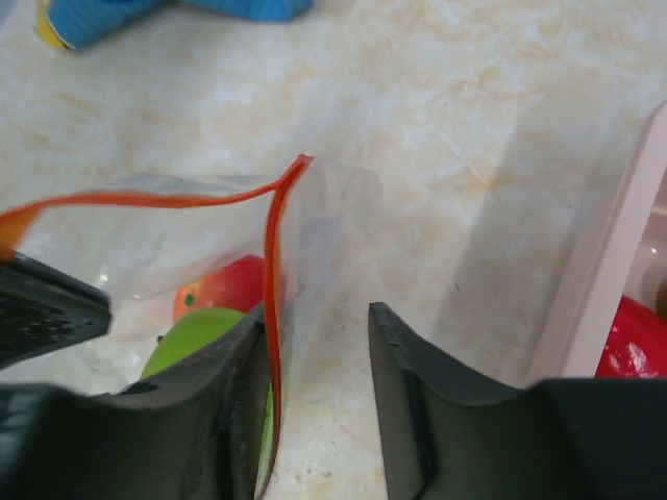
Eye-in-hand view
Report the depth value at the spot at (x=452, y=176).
about 0.342 m

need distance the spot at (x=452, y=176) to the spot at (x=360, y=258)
about 0.104 m

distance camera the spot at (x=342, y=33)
about 0.390 m

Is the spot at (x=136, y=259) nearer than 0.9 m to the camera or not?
yes

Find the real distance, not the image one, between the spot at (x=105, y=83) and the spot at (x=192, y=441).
about 0.472 m

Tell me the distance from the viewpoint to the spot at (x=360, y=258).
about 0.340 m

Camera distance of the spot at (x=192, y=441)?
about 0.057 m

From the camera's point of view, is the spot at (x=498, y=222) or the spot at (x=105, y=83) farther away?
the spot at (x=105, y=83)

